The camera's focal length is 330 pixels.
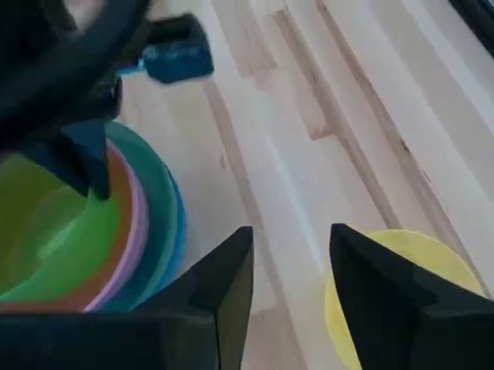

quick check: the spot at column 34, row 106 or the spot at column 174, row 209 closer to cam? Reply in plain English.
The spot at column 34, row 106, by the look of it.
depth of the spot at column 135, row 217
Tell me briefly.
Somewhere near 22.5 cm.
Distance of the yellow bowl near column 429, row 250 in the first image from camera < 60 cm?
yes
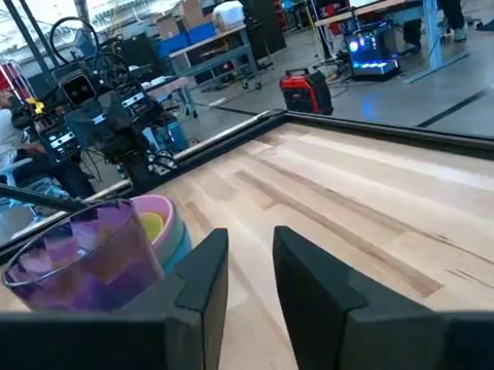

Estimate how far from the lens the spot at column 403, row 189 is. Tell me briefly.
Depth: 40.8 cm.
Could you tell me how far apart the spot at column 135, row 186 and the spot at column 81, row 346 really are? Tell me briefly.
Somewhere around 73.1 cm.
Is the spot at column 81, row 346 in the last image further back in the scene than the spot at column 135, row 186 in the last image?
no
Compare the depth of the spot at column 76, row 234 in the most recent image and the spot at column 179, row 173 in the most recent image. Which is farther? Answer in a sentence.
The spot at column 179, row 173 in the most recent image sits farther back.
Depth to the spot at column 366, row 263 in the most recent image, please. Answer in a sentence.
The camera is 32.3 cm from the spot at column 366, row 263 in the most recent image.
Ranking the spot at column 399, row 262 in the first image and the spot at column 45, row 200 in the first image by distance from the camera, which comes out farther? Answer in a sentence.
The spot at column 45, row 200 in the first image is further away.
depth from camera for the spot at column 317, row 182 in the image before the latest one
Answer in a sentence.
Its depth is about 32.7 cm.
